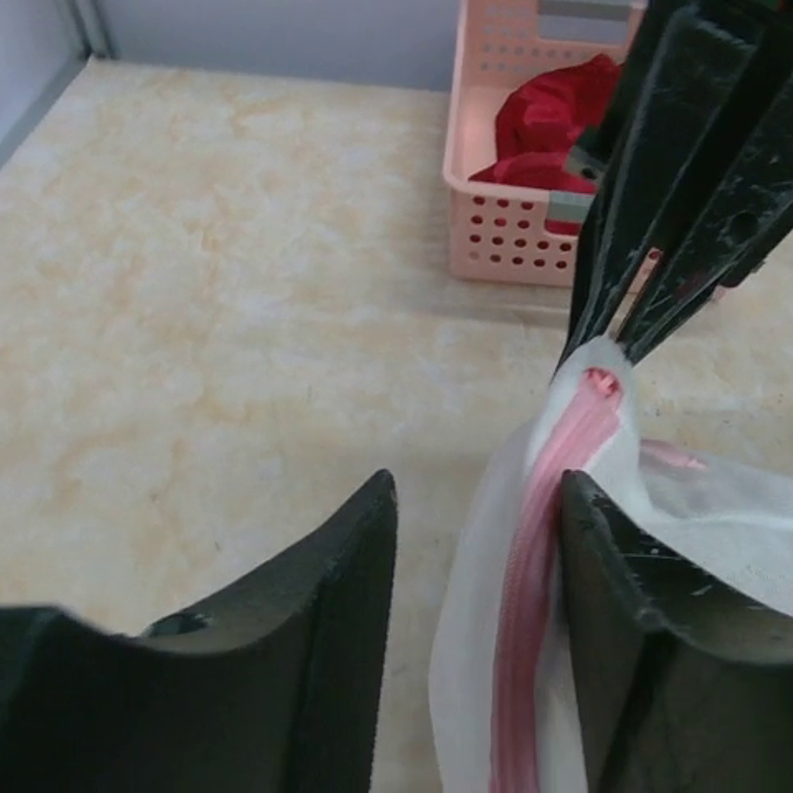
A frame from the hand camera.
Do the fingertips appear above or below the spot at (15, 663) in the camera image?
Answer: In the camera image, the fingertips are above the spot at (15, 663).
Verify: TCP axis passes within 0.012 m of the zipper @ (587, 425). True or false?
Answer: False
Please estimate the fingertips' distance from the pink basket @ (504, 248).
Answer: Around 0.34 m, I'd say.
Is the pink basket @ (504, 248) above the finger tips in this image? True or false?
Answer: True.
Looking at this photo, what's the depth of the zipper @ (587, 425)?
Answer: That's 0.17 m.
